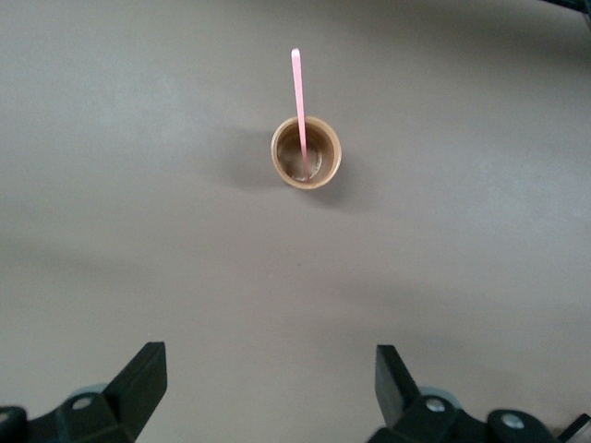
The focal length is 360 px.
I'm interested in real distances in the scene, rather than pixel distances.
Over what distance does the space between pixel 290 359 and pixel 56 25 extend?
597 mm

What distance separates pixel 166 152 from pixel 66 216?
7.01 inches

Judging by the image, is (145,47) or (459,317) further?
(459,317)

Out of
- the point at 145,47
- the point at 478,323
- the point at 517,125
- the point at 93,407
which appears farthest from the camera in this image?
the point at 478,323

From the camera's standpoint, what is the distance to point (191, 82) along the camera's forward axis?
51.2 centimetres

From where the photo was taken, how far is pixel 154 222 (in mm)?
534

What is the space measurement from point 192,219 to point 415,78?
39.0 cm

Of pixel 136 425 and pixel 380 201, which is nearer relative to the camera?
pixel 136 425

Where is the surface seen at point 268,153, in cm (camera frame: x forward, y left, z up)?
(52.9, 4.4, 10.2)

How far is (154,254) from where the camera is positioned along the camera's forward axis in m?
0.54

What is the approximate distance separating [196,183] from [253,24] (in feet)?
0.79

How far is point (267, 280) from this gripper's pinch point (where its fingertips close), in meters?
0.39

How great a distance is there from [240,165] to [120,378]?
432 mm

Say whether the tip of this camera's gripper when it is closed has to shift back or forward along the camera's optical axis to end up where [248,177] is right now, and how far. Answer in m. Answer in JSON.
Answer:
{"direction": "forward", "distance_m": 0.368}

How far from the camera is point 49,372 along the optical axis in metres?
0.56

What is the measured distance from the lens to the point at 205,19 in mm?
502

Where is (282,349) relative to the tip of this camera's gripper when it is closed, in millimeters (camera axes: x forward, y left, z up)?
(402, 14, -141)

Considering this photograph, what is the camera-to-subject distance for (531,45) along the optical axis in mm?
523

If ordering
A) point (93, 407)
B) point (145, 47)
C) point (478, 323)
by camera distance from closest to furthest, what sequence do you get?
1. point (93, 407)
2. point (145, 47)
3. point (478, 323)

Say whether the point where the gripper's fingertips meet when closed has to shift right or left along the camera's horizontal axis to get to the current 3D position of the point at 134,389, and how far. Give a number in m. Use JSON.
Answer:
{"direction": "left", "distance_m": 0.045}

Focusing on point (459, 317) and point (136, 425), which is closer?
point (136, 425)

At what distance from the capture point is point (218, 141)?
0.52 m

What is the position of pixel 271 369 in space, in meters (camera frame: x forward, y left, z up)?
(0.569, 0.041, -0.235)

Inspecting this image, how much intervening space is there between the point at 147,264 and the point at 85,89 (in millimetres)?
268

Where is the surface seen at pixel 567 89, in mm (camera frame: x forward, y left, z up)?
(532, -405, 200)

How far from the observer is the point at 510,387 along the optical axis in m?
0.59

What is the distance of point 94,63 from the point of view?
504mm
